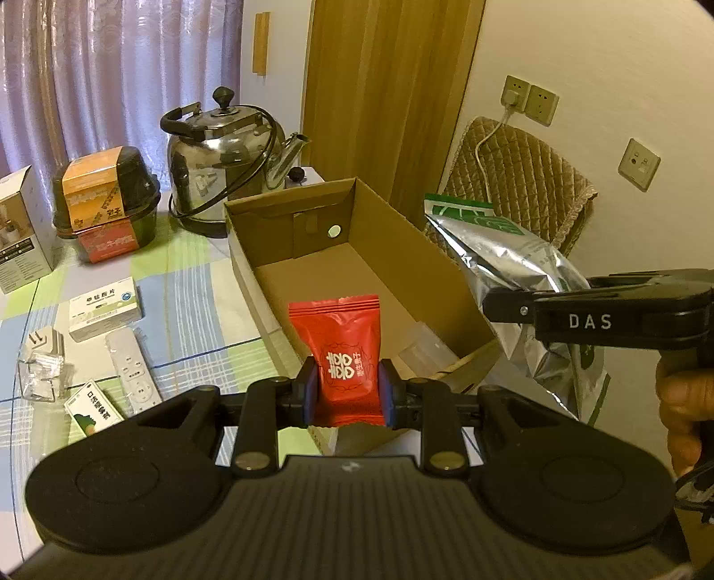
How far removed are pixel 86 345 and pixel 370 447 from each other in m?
0.410

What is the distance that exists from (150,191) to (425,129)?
2.473 ft

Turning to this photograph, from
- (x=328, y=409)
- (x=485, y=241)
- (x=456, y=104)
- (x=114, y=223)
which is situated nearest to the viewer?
(x=328, y=409)

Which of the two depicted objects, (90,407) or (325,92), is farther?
(325,92)

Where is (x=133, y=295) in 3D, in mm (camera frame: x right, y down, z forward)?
(-318, 15, 412)

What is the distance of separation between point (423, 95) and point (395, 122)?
118 mm

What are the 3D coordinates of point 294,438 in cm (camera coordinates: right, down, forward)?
(-6.2, 16.8, 33.5)

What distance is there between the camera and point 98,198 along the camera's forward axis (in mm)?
396

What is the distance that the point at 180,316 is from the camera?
0.431 metres

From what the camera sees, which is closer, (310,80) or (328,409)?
(328,409)

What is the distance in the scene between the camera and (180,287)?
0.469 metres

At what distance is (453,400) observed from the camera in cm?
8.7

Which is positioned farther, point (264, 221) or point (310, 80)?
point (310, 80)

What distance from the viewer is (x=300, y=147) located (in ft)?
1.558

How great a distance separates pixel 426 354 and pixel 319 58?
64.3 centimetres

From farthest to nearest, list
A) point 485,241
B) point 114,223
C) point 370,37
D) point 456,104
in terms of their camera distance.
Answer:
point 456,104
point 370,37
point 114,223
point 485,241

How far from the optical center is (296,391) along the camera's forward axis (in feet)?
0.349

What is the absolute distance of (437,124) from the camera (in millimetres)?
890

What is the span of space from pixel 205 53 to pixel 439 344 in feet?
4.707

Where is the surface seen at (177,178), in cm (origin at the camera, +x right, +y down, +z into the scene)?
(-29.9, -18.4, 49.8)

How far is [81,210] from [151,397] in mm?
318

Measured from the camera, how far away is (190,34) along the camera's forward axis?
96.6 centimetres

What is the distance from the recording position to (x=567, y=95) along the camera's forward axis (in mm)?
572
